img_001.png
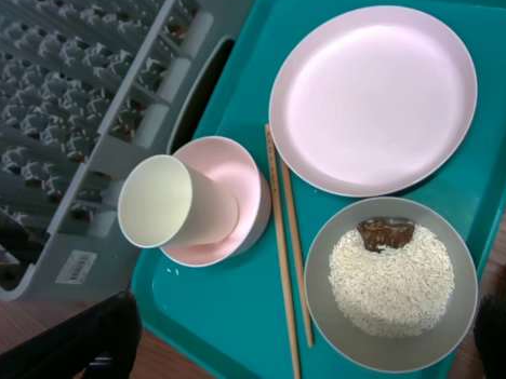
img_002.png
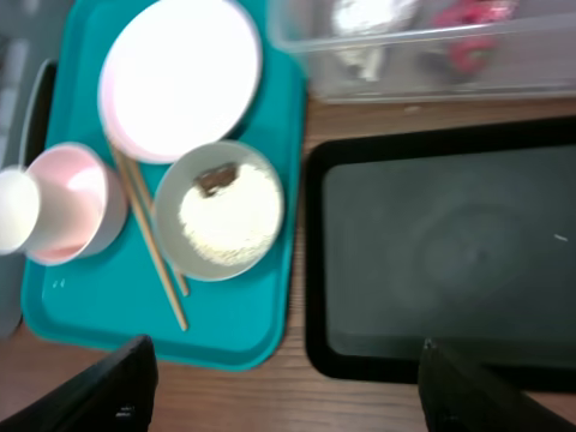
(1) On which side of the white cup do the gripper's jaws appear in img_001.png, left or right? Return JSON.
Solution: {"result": "right"}
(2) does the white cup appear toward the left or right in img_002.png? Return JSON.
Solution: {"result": "left"}
